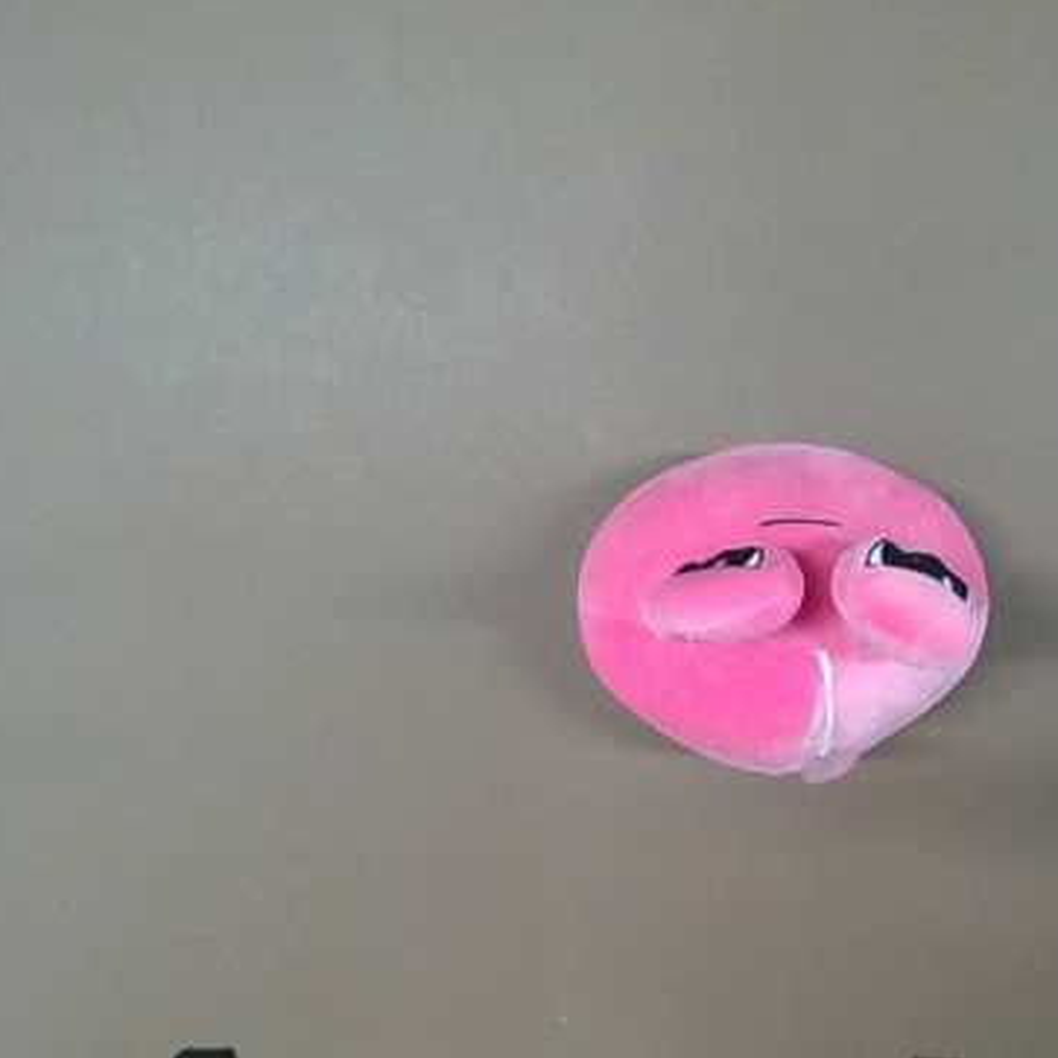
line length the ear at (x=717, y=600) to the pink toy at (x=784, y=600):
2.5 cm.
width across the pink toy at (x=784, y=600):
17.3 cm.
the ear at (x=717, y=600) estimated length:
5.9 cm.
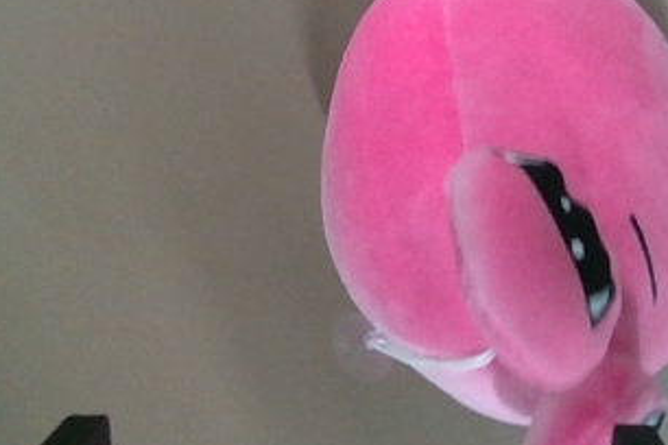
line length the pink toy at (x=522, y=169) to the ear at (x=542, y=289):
3.0 cm.
